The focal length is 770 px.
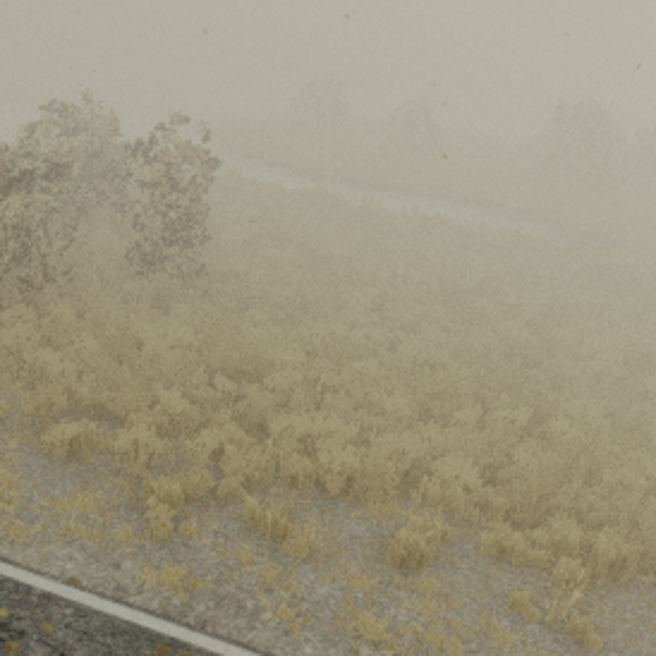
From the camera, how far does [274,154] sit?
106 ft

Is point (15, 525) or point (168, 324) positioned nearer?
point (15, 525)

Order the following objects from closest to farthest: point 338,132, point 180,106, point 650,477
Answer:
point 650,477
point 338,132
point 180,106

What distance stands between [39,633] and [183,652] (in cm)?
125

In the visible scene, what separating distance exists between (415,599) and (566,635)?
4.74 feet

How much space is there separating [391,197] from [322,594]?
2219cm

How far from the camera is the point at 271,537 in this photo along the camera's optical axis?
8229mm

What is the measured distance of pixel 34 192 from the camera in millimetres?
14154

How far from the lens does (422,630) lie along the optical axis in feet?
23.8

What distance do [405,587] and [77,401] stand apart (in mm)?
5144

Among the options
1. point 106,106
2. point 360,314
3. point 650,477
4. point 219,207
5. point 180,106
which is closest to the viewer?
point 650,477

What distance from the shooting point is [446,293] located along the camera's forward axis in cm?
1675

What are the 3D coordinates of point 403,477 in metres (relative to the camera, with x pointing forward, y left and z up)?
(10.22, -0.95, -2.02)

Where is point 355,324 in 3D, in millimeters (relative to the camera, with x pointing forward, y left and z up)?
(15072, -435, -17)

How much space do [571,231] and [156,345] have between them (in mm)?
18313

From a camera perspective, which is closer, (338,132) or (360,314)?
(360,314)

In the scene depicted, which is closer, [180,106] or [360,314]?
[360,314]

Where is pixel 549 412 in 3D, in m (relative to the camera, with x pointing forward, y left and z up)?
(11.92, -3.17, -1.34)

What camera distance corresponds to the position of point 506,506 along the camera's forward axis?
949 cm

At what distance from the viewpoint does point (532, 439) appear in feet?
38.0

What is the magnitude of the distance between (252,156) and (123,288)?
18678 millimetres
